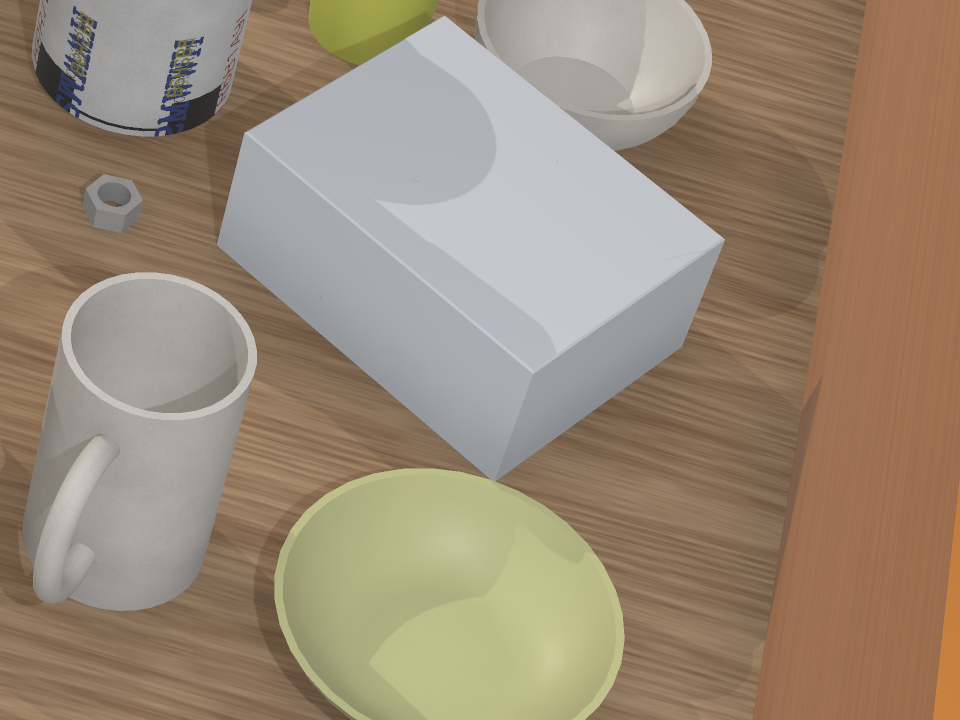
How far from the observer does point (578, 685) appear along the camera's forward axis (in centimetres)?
118.2

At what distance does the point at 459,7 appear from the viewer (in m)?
1.43

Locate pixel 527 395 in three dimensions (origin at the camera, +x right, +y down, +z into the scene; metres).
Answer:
(0.017, 0.013, 1.224)

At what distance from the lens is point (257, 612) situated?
1.19m

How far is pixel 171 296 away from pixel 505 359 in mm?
134

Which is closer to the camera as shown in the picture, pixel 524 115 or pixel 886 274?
pixel 886 274

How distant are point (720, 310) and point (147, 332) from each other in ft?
0.91

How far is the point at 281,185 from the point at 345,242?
0.111 ft

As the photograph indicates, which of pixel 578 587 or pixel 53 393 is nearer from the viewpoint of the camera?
pixel 53 393

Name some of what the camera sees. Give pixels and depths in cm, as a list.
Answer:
- nut (114, 193): 130.7 cm

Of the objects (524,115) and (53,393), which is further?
(524,115)

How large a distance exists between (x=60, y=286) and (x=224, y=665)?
0.18m

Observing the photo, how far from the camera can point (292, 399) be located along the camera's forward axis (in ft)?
4.14

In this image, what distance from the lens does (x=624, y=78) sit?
141.5cm

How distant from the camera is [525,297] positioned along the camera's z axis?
123.7cm

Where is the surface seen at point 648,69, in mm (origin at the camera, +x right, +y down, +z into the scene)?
(70, -121, 1411)

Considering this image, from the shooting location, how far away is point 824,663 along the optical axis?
3.593 ft

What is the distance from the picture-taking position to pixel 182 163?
1.33 m
